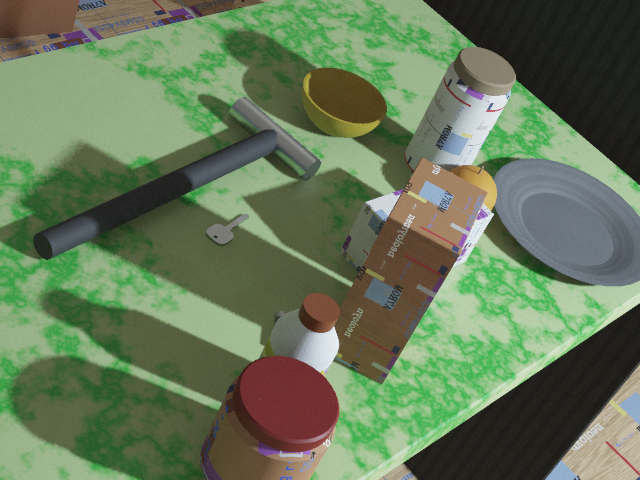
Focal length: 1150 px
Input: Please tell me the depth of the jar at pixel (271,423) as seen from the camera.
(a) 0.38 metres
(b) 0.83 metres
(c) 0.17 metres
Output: b
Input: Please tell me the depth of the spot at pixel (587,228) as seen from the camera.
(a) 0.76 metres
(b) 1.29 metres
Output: b
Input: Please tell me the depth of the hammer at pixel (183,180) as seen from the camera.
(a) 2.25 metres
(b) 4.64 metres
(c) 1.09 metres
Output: c
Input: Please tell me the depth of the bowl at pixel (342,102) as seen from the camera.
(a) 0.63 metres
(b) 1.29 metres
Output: b
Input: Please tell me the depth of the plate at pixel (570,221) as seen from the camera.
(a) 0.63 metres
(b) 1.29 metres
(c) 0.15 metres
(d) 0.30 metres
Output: b
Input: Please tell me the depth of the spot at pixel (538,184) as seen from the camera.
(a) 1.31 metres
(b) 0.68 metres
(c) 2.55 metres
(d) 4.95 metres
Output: a
